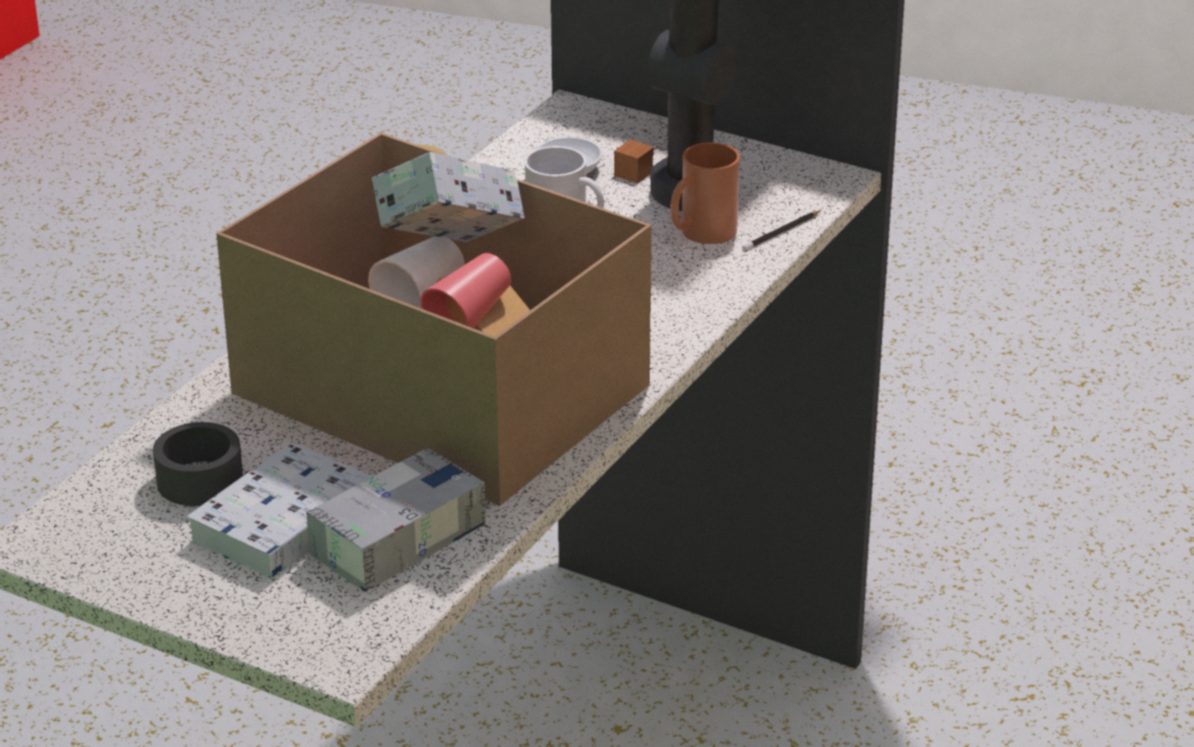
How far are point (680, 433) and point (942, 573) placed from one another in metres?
0.552

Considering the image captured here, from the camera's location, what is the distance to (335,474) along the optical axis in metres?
2.951

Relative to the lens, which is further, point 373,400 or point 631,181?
point 631,181

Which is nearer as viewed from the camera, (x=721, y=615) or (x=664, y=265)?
(x=664, y=265)

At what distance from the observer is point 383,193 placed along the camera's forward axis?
303.0 centimetres

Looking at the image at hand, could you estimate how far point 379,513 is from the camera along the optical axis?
284.9 cm

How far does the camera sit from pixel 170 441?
2994 millimetres

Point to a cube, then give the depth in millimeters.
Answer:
[633,161], 3565 millimeters

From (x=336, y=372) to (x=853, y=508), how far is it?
1.143 meters

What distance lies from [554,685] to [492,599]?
0.773ft

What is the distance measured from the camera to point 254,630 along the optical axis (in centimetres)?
277.3

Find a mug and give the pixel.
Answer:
(708, 193)

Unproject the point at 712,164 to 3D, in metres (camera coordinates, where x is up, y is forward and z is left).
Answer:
(0.273, 3.458, -0.151)

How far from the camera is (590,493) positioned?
13.694 feet

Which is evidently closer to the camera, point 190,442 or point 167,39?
point 190,442

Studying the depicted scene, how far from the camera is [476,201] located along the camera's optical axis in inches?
119.67

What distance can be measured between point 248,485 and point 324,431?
0.171 metres

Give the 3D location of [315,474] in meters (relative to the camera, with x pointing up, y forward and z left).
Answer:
(-0.113, 2.951, 0.314)

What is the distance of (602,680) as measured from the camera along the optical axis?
4051 millimetres
